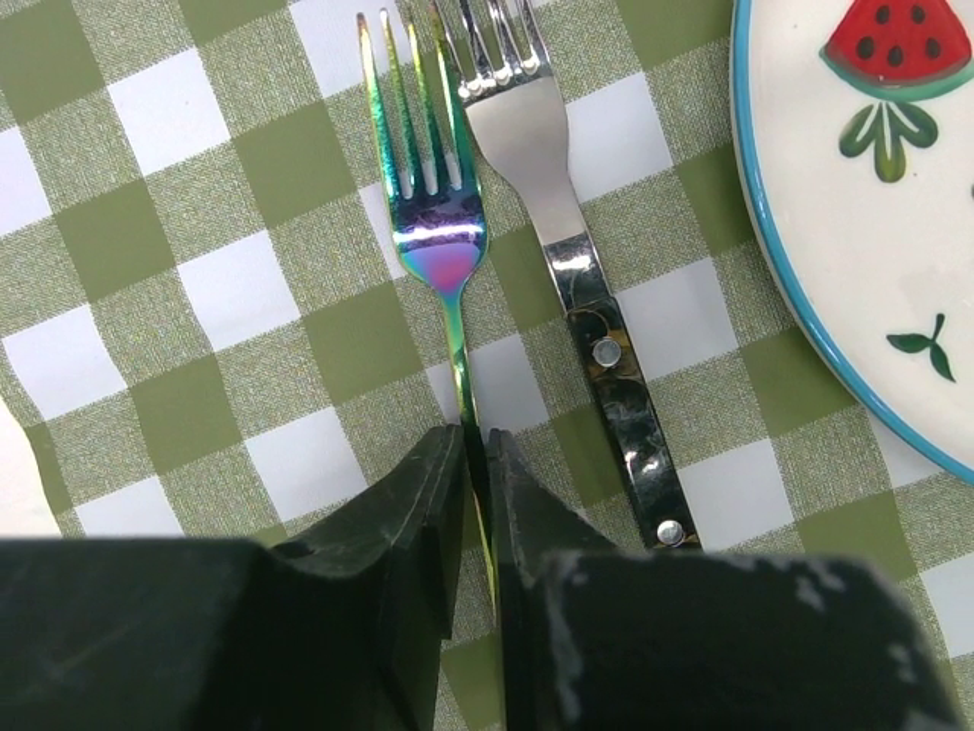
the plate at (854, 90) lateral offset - Right 8.6 centimeters.
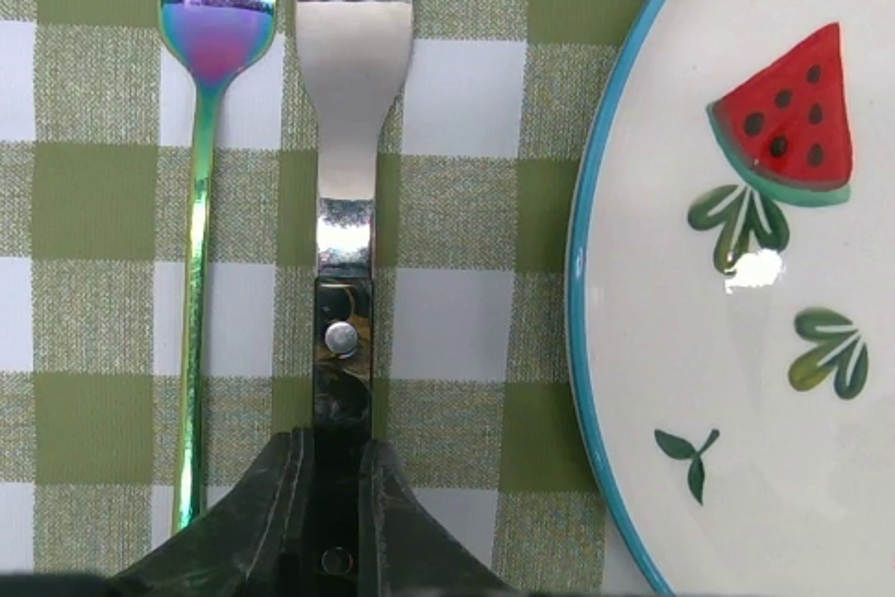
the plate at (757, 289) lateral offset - Right 8.6 centimeters.
